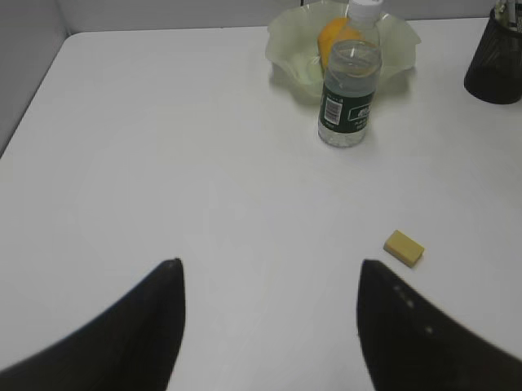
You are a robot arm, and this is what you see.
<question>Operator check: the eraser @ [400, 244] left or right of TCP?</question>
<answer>right</answer>
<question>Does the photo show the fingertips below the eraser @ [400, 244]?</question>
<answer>yes</answer>
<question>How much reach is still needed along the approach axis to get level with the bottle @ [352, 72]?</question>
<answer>~32.6 cm</answer>
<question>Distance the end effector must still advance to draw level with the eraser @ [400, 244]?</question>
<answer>~23.6 cm</answer>
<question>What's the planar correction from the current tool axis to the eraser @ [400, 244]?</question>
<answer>right: 12.7 cm / down: 11.7 cm</answer>
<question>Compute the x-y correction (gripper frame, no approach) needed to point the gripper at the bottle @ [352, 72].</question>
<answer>right: 8.9 cm / up: 3.2 cm</answer>
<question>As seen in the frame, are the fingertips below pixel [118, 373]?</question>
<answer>no</answer>
